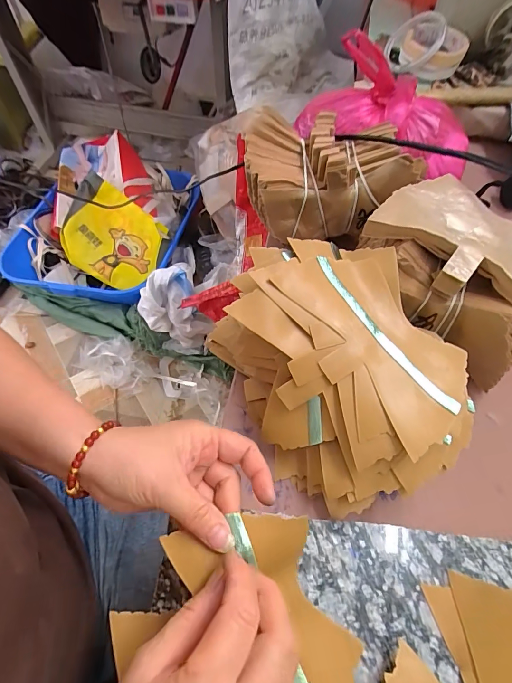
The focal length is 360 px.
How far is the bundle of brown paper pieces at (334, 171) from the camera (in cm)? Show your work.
Edges: (244, 170), (426, 170)
Physical size ≈ 20.7 cm
Apparent size = 426 − 244 = 182 px
Depth = focal length × physical size ÷ apparent size = 360 × 20.7 ÷ 182 = 40.9 cm
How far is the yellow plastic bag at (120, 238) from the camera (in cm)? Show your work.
Edges: (69, 209), (155, 269)
Physical size ≈ 32.5 cm
Apparent size = √((155 − 69)² + (269 − 209)²) = 105 px
Depth = focal length × physical size ÷ apparent size = 360 × 32.5 ÷ 105 = 111.4 cm
